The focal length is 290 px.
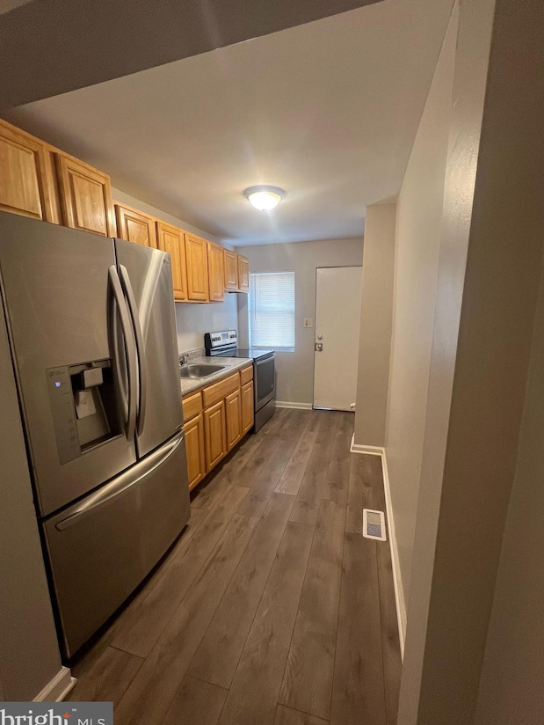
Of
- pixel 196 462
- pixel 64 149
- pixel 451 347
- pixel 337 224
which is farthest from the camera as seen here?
pixel 337 224

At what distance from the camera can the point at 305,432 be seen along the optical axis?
3.60 m

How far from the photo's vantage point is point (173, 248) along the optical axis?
8.13ft

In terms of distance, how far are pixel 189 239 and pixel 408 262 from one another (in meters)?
1.92

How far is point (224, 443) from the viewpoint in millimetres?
2767

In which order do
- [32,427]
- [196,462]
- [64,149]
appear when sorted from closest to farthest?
[32,427], [64,149], [196,462]

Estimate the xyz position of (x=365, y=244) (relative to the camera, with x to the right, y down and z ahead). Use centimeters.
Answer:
(90, -114, 279)

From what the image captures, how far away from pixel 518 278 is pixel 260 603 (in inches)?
69.2

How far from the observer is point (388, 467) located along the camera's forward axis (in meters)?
2.45

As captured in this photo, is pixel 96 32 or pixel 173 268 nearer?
pixel 96 32

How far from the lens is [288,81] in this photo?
121cm

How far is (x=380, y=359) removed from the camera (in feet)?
9.52

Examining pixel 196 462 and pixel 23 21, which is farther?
pixel 196 462

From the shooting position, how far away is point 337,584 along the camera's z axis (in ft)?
5.12

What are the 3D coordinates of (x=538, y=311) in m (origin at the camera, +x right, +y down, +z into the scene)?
(0.46, -0.09, 0.49)

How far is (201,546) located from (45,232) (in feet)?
6.13

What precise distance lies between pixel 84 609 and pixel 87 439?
714mm

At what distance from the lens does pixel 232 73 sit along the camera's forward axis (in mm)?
1168

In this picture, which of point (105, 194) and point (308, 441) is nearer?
point (105, 194)

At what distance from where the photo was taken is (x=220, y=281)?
10.7ft

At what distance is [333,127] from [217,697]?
261 centimetres

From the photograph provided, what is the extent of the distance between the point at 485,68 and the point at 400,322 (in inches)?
68.0

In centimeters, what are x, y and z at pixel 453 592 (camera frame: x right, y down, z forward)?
(38, 49, 60)
